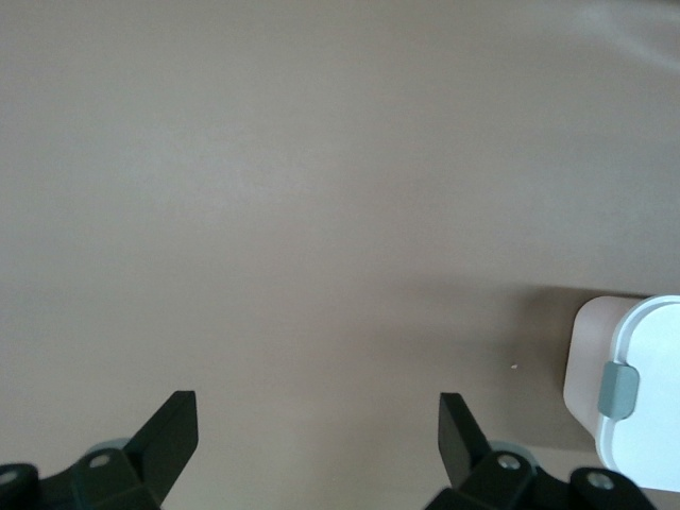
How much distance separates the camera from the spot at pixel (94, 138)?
60.8 cm
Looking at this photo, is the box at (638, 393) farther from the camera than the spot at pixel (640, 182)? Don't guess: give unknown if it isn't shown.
No
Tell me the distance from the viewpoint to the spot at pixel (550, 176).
61.1 cm
